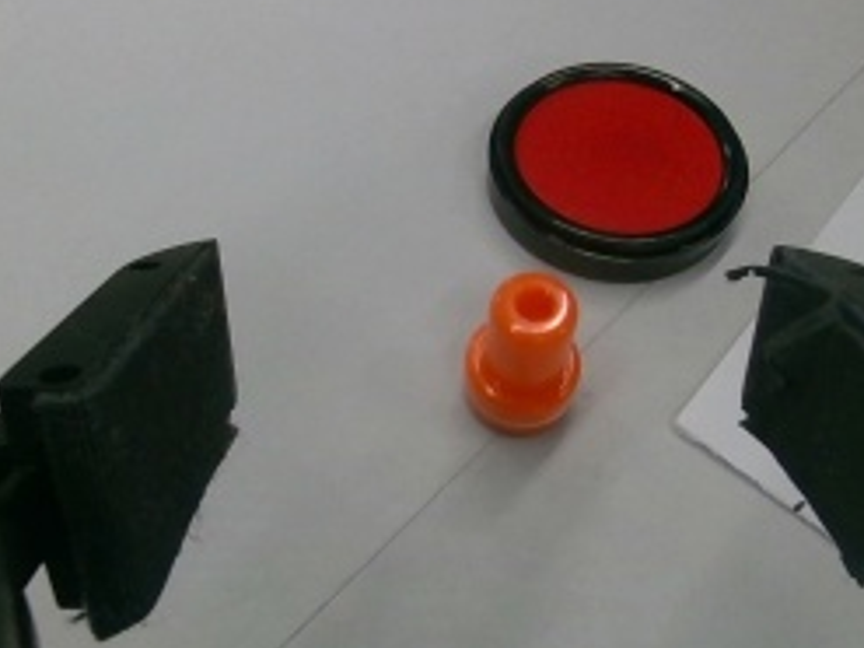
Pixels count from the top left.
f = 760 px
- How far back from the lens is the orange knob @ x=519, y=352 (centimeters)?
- It's about 15.4 centimeters away.
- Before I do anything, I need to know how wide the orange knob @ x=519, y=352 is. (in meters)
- Probably around 0.024 meters.
